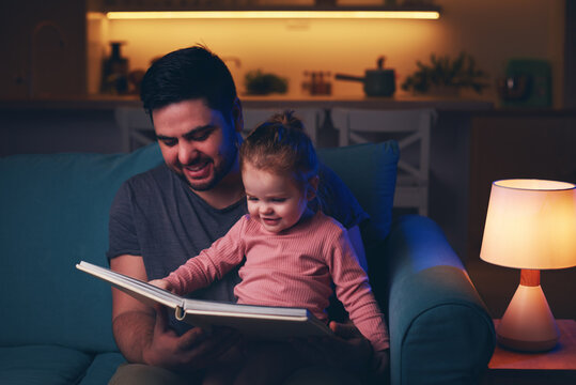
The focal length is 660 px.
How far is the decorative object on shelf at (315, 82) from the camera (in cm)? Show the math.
Edge pixels: (301, 83), (332, 84)
Real size: about 21.4 cm
Size in pixels = sqrt((332 - 301)^2 + (84 - 83)^2) = 31 px
Depth = focal length * real size / size in pixels = 660 * 21.4 / 31 = 455.6 cm
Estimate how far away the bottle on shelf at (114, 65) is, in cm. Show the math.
Edge pixels: (115, 41), (114, 94)
Real size: about 37.9 cm
Size in pixels = sqrt((115 - 114)^2 + (94 - 41)^2) = 53 px
Depth = focal length * real size / size in pixels = 660 * 37.9 / 53 = 472.0 cm
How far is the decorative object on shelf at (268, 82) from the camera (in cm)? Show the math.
Edge pixels: (243, 82), (288, 82)
Real size: about 29.3 cm
Size in pixels = 288 - 243 = 45 px
Depth = focal length * real size / size in pixels = 660 * 29.3 / 45 = 429.7 cm
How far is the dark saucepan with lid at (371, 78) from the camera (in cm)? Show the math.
Edge pixels: (334, 76), (396, 76)
Real size: about 39.4 cm
Size in pixels = 396 - 334 = 62 px
Depth = focal length * real size / size in pixels = 660 * 39.4 / 62 = 419.4 cm
